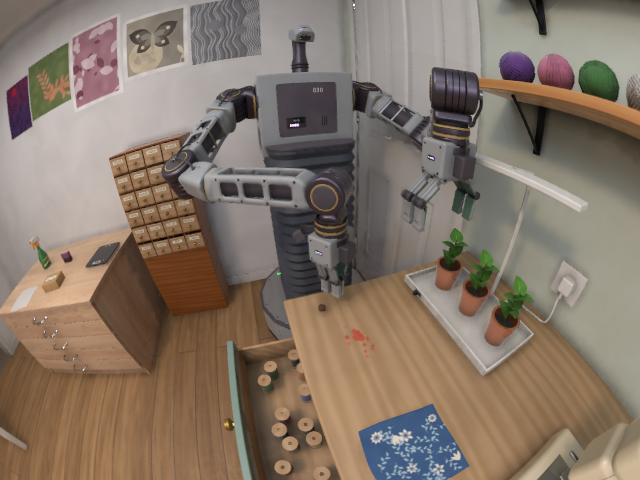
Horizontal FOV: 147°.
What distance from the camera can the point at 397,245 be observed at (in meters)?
1.210

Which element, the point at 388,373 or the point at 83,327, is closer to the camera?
the point at 388,373

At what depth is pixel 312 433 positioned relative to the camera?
372 millimetres

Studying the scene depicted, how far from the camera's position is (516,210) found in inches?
20.05

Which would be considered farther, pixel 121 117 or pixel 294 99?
pixel 121 117

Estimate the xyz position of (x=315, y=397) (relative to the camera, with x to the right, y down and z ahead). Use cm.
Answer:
(-0.8, 27.1, 37.1)

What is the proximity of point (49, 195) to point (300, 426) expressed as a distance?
79.93 inches

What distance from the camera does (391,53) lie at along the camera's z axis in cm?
83.1

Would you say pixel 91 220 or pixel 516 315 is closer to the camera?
pixel 516 315

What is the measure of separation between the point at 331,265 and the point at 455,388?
0.338 meters

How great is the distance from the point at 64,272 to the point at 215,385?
109.6cm

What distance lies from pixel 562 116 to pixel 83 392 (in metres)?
2.387

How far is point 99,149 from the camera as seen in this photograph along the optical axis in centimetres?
101.7

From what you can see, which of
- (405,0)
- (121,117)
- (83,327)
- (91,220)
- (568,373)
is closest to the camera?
(568,373)

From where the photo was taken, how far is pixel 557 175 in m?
0.367

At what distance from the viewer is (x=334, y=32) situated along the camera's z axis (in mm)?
1113

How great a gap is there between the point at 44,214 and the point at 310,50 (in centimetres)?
213.8

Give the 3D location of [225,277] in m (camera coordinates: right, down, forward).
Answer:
(-0.684, 0.271, 1.708)

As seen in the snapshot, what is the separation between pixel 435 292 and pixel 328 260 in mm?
303

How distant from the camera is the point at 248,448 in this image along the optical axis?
322 millimetres

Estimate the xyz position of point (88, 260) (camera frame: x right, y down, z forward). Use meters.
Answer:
(-1.315, 0.116, 0.984)

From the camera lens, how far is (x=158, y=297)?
1.494 m

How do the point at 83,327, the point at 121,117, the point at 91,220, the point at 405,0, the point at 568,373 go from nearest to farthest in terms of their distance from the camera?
the point at 568,373 < the point at 405,0 < the point at 83,327 < the point at 121,117 < the point at 91,220
